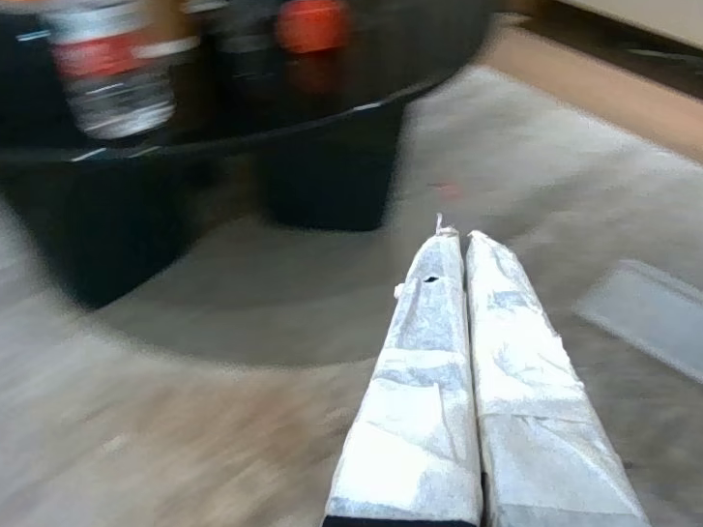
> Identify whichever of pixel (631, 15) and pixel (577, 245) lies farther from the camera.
Pixel (631, 15).
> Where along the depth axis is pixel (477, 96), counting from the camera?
1.63 meters.
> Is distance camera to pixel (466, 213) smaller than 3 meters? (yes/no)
Yes.
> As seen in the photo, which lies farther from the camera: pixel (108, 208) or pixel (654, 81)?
Pixel (654, 81).
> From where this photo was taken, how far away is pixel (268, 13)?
0.89 meters.
